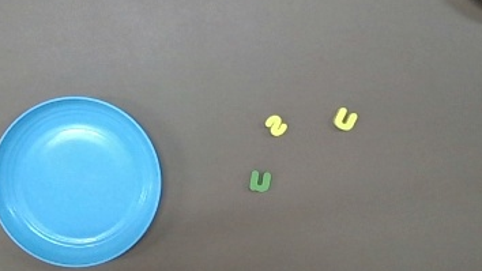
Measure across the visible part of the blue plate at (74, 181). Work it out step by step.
Real span ≈ 19.9 cm
Opposite edges: (75, 97), (75, 267)
Span in pixels = 267 − 97 = 170 px
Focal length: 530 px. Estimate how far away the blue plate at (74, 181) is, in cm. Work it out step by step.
Distance from the camera = focal length × real span ÷ span in pixels = 530 × 19.9 ÷ 170 = 62.0 cm
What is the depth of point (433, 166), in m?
0.638
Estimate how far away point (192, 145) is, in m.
0.632
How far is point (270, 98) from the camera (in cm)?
63.1
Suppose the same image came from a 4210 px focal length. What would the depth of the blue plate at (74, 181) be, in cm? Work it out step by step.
Distance from the camera = focal length × real span ÷ span in pixels = 4210 × 19.9 ÷ 170 = 492.8 cm
